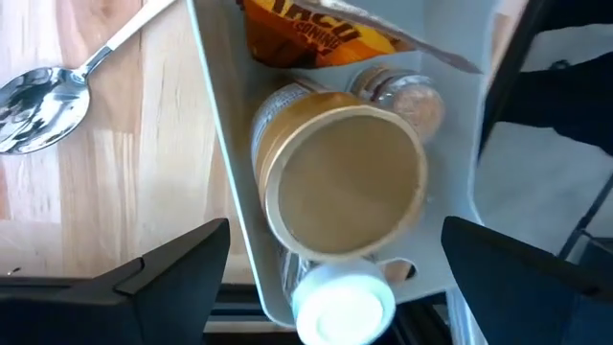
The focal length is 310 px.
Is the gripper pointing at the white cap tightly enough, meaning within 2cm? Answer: No
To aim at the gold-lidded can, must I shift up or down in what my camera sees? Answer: Up
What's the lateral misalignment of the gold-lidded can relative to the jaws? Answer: 0.2cm to the right
